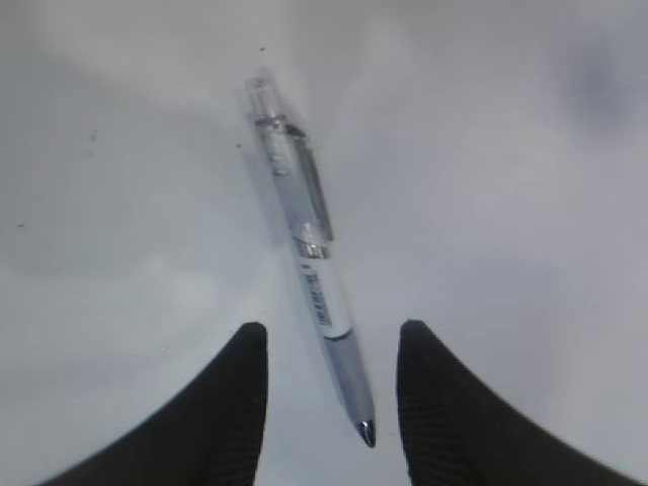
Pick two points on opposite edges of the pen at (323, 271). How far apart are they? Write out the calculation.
Physical span ≈ 14.6 cm
Edge pixels: (264, 78), (375, 438)
Span in the image = √((375 - 264)² + (438 - 78)²) = 377 px
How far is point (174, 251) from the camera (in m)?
0.183
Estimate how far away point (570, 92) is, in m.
0.172
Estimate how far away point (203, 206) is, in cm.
17.8
